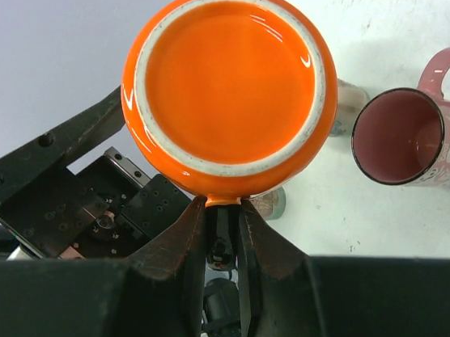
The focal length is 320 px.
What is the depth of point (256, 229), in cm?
9.9
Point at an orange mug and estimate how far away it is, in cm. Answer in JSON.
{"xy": [229, 84], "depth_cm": 12.0}
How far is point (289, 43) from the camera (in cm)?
12.2
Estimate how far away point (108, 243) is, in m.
0.213
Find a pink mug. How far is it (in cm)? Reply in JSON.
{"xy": [414, 138], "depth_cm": 36.3}
